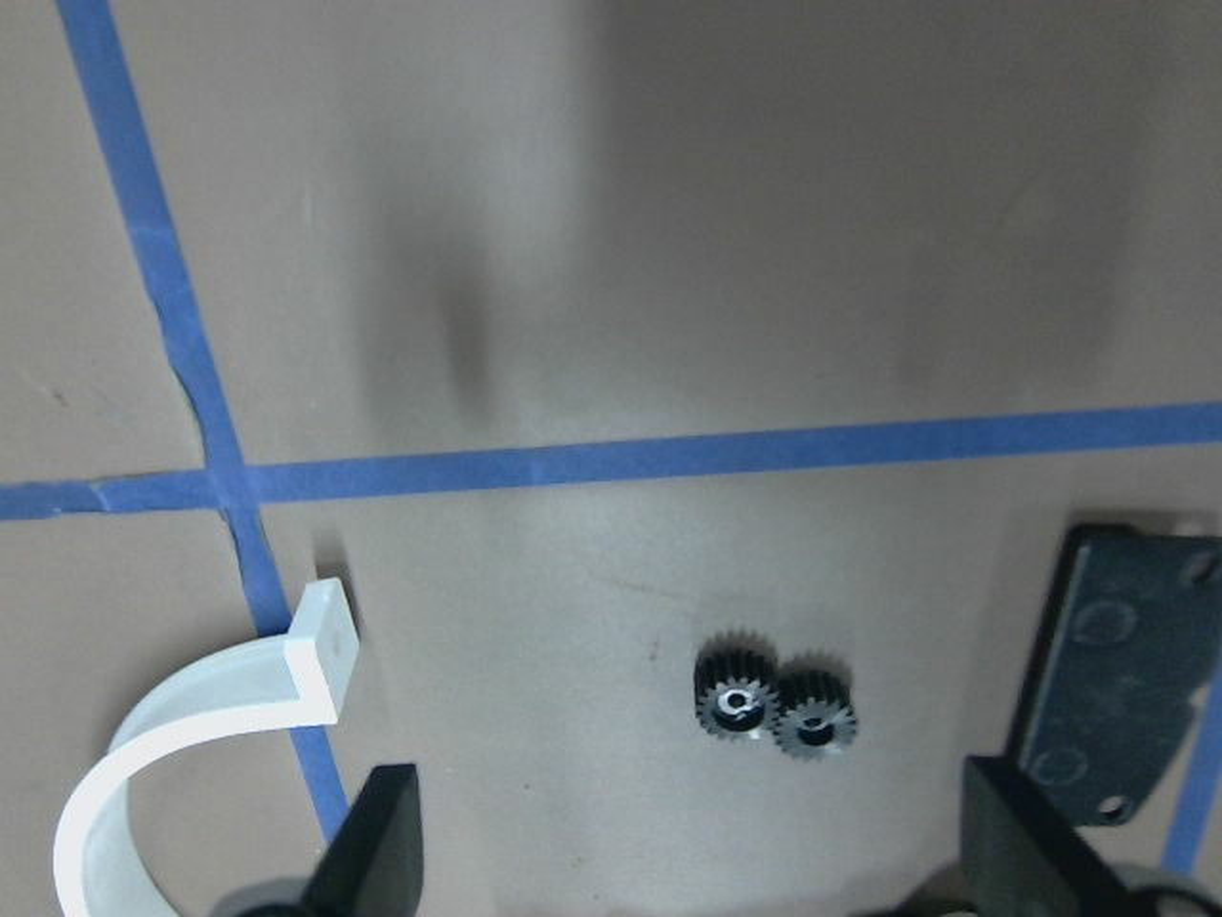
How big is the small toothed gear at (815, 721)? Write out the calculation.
Actual span ≈ 2.3 cm
Opposite edges: (815, 671), (815, 759)
Apparent span = 759 - 671 = 88 px
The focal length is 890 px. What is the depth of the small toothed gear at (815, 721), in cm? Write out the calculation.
Depth = focal length × actual span / apparent span = 890 × 2.3 / 88 = 23.3 cm
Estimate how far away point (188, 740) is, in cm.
20.7
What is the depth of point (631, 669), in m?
0.23
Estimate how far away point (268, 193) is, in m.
0.18
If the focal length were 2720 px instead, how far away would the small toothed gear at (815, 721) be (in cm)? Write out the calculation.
Depth = focal length × actual span / apparent span = 2720 × 2.3 / 88 = 71.1 cm
